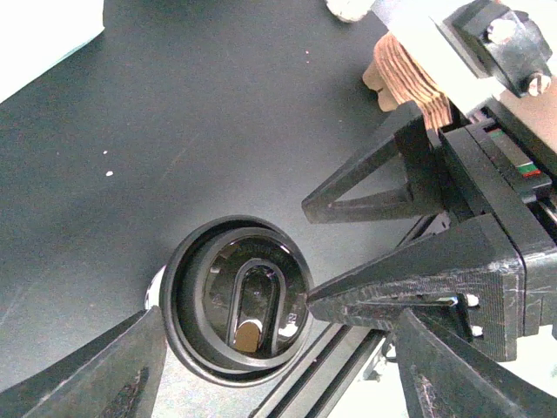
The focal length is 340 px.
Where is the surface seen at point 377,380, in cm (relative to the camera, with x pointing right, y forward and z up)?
(10.2, 35.3, -17.7)

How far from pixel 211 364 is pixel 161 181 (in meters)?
0.171

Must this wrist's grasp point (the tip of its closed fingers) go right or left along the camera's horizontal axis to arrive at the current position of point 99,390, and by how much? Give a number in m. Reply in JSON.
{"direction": "left", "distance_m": 0.035}

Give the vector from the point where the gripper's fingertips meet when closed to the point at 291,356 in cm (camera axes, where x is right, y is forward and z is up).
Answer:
(0.5, 7.5, -4.0)

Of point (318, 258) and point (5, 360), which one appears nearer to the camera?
point (5, 360)

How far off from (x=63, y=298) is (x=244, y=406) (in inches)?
6.41

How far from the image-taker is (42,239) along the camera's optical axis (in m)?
0.229

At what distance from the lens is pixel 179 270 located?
6.55 inches

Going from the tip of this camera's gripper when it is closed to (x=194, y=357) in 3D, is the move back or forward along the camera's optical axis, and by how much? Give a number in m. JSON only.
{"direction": "forward", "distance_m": 0.063}

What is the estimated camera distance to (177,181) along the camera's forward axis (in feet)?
0.957

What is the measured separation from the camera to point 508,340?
121mm

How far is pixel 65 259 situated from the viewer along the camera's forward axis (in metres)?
0.234

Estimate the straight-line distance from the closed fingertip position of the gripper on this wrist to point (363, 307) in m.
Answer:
0.059

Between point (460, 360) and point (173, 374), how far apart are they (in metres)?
0.241

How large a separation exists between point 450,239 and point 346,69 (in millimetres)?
404

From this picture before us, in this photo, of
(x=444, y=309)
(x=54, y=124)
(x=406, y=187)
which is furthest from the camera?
(x=54, y=124)

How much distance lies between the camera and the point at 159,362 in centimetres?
9.4

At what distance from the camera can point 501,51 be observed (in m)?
0.089

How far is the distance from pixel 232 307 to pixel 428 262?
9.2 cm

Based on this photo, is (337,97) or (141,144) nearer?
(141,144)

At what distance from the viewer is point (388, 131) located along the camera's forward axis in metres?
0.167

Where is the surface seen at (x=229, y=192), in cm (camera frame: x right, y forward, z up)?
(-4.7, 31.7, 1.8)

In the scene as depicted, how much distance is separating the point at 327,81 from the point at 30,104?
31.7cm

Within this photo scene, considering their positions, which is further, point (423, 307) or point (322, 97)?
point (322, 97)

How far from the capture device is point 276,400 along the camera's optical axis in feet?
0.959

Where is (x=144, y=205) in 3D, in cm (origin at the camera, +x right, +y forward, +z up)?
(-10.8, 27.2, 0.5)

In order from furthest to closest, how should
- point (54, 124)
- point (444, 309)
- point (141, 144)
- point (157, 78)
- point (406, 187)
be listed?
point (157, 78) > point (141, 144) > point (54, 124) > point (406, 187) > point (444, 309)
